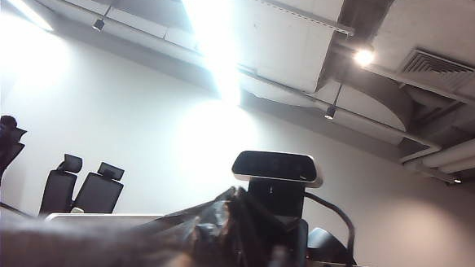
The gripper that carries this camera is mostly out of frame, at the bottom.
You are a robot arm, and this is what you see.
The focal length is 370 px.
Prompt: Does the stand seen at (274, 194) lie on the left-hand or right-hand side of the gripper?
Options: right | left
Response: right

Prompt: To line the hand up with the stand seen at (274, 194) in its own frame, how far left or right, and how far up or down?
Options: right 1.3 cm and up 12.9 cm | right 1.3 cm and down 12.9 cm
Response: right 1.3 cm and down 12.9 cm

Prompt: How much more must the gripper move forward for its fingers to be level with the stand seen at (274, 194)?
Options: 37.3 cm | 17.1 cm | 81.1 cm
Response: 17.1 cm

